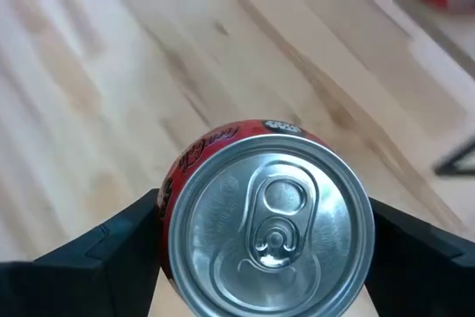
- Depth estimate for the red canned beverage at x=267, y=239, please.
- 71 millimeters
